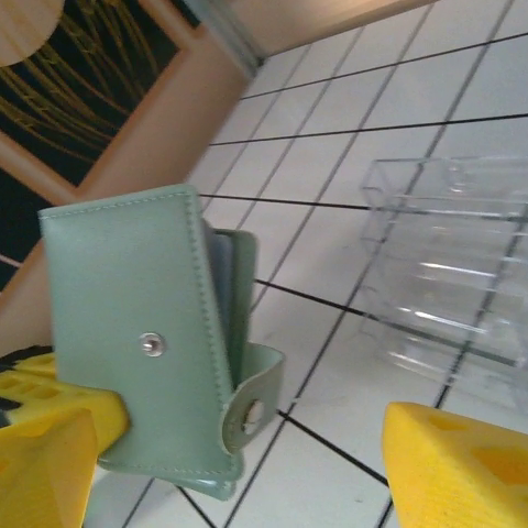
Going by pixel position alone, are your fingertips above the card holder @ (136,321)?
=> no
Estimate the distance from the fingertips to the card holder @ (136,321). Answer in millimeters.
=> 69 millimeters
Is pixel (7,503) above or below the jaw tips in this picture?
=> below
